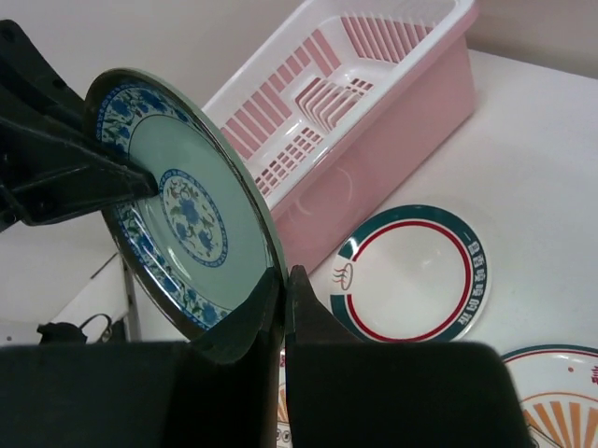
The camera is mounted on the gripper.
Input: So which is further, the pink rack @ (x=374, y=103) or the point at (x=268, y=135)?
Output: point at (x=268, y=135)
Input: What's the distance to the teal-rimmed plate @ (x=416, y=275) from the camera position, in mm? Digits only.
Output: 403
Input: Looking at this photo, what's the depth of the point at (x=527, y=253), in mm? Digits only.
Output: 350
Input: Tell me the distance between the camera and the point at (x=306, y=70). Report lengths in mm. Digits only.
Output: 615
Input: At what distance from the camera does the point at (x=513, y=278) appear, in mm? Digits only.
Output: 346
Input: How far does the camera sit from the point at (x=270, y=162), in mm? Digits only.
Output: 641
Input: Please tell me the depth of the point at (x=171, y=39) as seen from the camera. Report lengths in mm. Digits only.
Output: 656
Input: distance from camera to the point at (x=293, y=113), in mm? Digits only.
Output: 639
